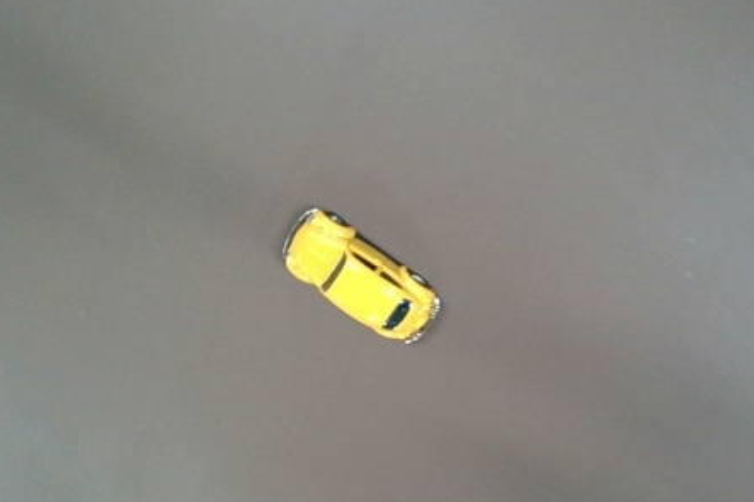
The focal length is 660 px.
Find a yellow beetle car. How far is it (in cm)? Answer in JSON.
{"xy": [371, 286], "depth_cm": 42.6}
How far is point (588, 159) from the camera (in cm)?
41.7
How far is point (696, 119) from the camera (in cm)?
40.2
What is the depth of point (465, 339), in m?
0.466
